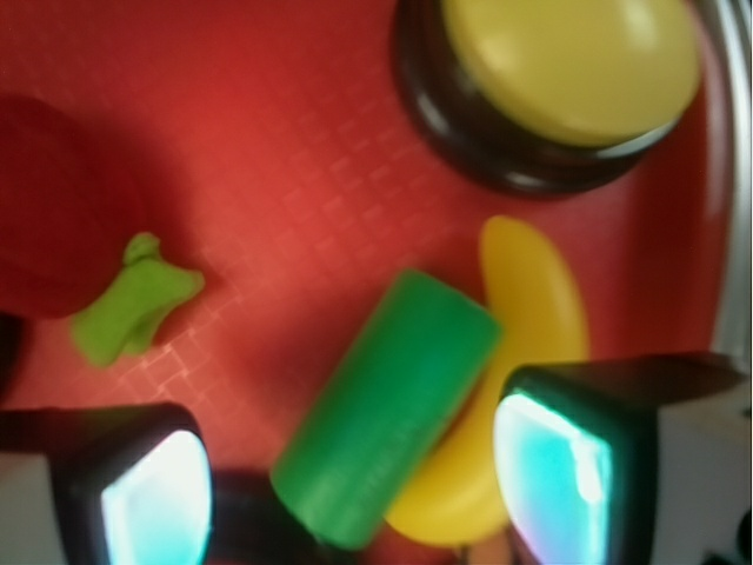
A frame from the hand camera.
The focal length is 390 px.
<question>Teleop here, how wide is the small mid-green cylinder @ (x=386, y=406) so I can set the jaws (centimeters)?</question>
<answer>around 2.9 centimeters</answer>
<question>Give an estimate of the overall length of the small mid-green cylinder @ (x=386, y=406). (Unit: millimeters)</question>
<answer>around 62 millimeters</answer>
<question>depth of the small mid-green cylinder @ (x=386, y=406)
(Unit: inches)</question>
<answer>around 3.4 inches</answer>
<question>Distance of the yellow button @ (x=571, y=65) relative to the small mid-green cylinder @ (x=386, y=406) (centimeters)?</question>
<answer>around 8.6 centimeters</answer>
